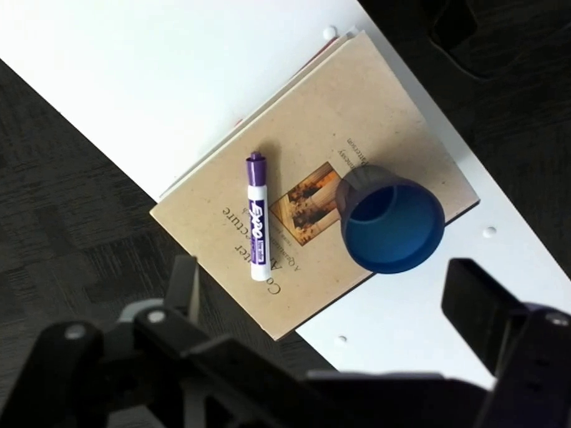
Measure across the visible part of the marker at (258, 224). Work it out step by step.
Actual size ~ 12.3 cm
Opposite edges: (256, 151), (261, 281)
Apparent size = sqrt((261 - 256)**2 + (281 - 151)**2) = 130 px
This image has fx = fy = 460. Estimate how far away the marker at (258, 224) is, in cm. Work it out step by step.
Distance = focal length * actual size / apparent size = 460 * 12.3 / 130 = 43.5 cm
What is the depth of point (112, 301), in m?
1.301
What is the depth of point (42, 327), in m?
1.337
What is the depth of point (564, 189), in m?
1.169
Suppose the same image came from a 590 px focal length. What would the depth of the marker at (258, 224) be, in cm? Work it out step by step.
Distance = focal length * actual size / apparent size = 590 * 12.3 / 130 = 55.8 cm
